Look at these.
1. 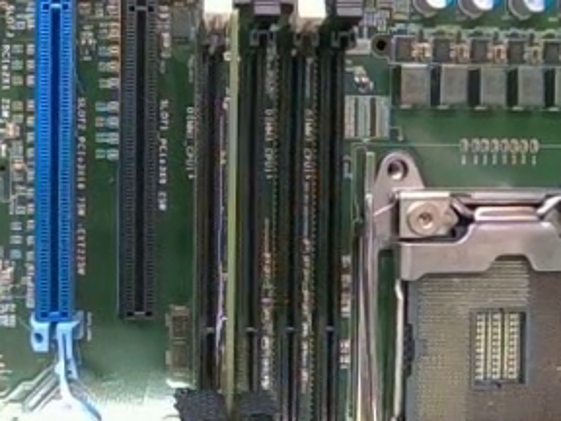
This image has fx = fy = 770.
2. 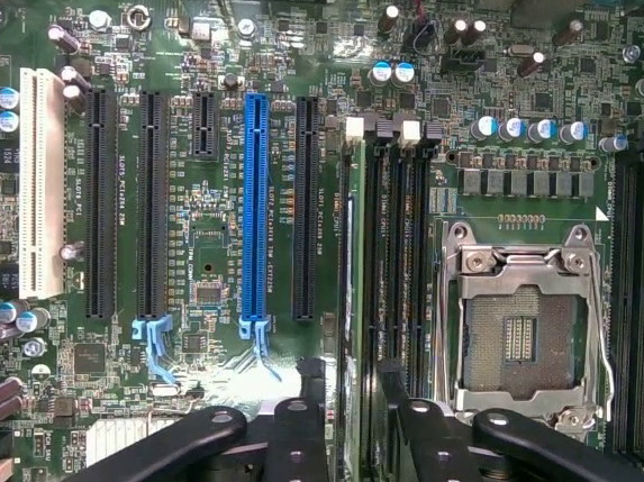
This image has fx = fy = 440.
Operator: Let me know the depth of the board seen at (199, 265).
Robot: 18.4 cm
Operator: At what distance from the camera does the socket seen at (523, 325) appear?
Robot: 19.2 cm
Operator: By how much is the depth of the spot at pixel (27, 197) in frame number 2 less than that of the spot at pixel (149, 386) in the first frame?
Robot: 3.1 cm
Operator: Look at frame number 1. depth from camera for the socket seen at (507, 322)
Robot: 21.1 cm
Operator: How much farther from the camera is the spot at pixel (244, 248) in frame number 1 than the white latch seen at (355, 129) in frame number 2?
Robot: 2.7 cm
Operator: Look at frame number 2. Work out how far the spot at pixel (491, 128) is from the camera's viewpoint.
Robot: 18.3 cm
